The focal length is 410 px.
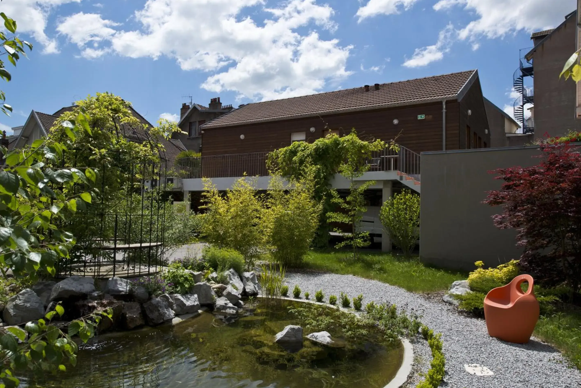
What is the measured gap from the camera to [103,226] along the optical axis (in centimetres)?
735

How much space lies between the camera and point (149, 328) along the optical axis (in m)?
6.27

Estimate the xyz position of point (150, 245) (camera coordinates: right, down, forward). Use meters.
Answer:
(-2.41, 0.89, 7.16)

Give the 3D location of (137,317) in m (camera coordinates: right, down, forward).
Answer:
(-2.29, 1.85, 6.23)

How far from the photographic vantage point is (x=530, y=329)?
5328 millimetres

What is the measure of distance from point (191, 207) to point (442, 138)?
39.2ft

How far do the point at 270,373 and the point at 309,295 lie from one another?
384 centimetres

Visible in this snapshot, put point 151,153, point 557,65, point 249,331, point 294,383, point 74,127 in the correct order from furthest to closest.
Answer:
point 557,65 → point 151,153 → point 249,331 → point 294,383 → point 74,127

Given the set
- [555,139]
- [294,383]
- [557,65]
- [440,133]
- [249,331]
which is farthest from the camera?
[557,65]

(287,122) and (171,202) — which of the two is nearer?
(171,202)

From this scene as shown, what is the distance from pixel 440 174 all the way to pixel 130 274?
25.6 feet

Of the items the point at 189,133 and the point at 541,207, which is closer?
the point at 541,207

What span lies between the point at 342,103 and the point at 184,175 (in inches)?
319

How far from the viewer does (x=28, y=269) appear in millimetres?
1400

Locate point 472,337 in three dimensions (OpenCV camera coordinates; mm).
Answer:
(2478, 1941, 5619)

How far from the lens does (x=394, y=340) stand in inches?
223

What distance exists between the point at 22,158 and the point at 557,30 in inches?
920

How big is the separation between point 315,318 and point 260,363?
1.96 m

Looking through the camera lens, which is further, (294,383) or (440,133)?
(440,133)

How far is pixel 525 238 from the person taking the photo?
8.04 m

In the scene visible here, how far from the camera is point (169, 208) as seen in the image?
9.98 meters

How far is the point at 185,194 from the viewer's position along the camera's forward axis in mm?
19238

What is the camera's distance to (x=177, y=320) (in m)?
6.65
